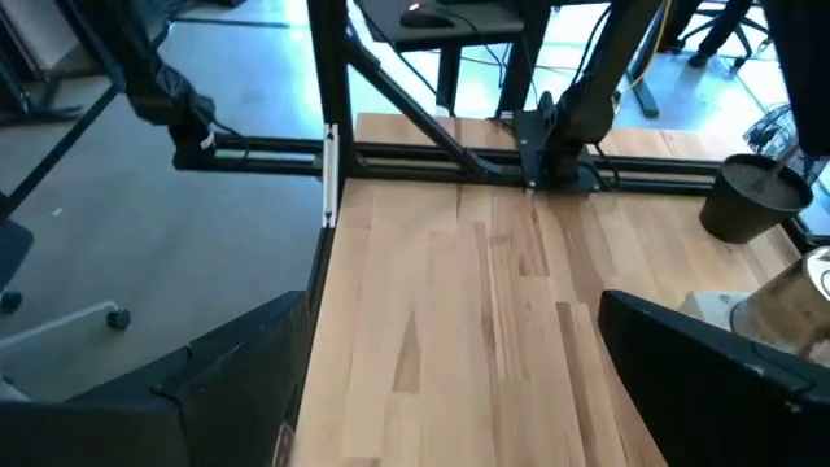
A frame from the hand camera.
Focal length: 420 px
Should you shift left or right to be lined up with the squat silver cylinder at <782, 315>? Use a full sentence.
With respect to the fingers, the squat silver cylinder at <782, 315> is located on the right.
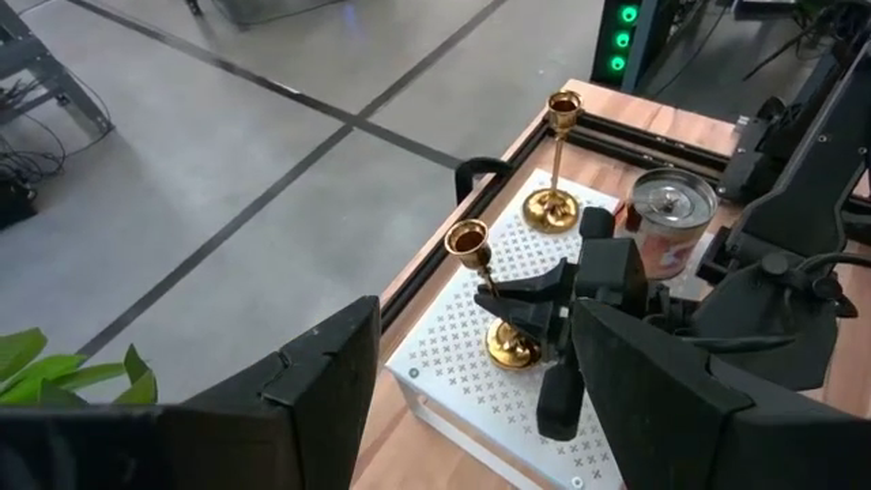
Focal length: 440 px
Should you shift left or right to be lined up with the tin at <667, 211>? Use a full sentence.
With respect to the fingers, the tin at <667, 211> is located on the right.
